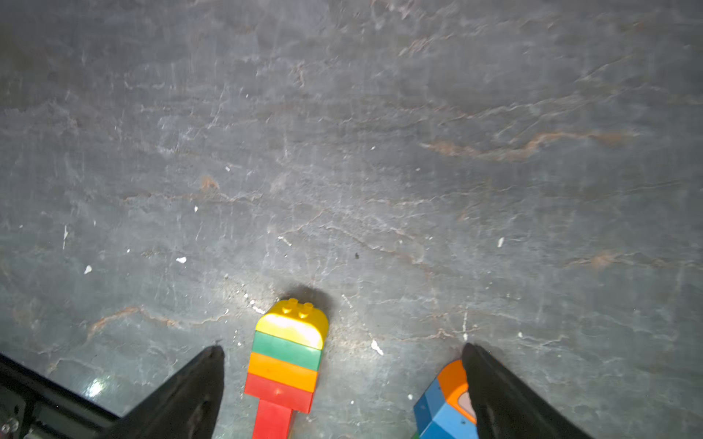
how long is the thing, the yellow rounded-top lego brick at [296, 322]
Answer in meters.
around 0.058 m

